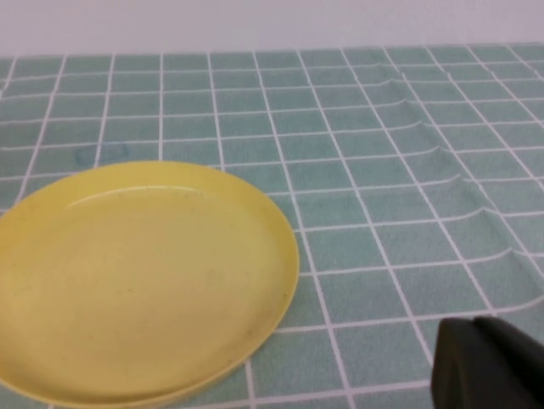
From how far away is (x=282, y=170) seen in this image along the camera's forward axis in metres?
0.38

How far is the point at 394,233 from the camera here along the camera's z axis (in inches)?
13.19

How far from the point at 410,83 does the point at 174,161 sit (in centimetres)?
24.5

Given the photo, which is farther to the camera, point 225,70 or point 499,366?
point 225,70

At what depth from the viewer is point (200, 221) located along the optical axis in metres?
0.33

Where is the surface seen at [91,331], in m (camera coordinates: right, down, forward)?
(-0.094, 0.066, 0.268)

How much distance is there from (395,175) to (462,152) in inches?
2.73

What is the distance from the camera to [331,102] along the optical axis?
1.495ft

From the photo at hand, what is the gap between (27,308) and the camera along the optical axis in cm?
27.7

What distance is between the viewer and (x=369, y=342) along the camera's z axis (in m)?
0.27

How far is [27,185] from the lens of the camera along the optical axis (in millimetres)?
351

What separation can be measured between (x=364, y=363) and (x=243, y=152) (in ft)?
0.62

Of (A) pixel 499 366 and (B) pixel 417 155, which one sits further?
(B) pixel 417 155

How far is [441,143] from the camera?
41.9cm

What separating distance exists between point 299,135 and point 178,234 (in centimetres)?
14.3

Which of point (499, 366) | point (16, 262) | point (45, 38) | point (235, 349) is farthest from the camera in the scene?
point (45, 38)

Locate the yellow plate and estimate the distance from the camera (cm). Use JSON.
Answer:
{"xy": [136, 282], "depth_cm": 29.4}

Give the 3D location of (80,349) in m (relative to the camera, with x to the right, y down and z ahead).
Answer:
(-0.097, 0.074, 0.260)
